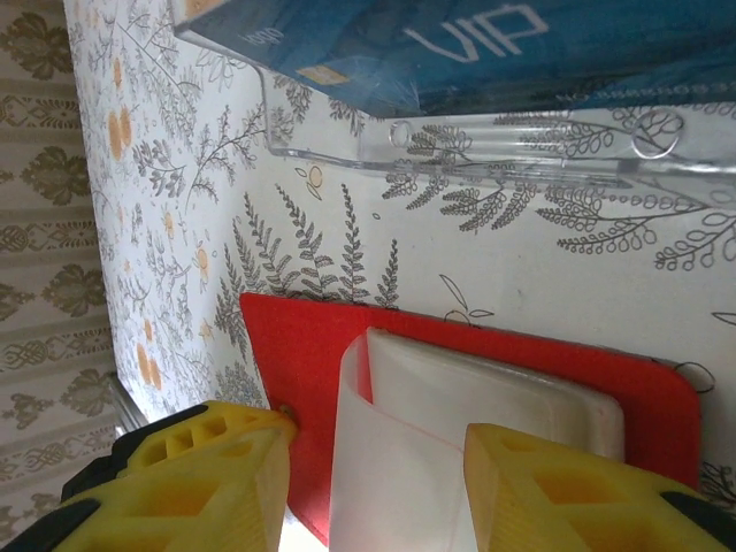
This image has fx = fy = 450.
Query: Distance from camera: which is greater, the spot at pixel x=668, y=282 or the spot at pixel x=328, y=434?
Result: the spot at pixel x=328, y=434
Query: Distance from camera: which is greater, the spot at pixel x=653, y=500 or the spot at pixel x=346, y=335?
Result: the spot at pixel x=346, y=335
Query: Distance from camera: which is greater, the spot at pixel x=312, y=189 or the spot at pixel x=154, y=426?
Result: the spot at pixel x=154, y=426
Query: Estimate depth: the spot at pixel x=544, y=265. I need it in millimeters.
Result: approx. 96 mm
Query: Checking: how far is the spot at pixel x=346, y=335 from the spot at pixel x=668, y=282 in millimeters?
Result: approx. 95 mm
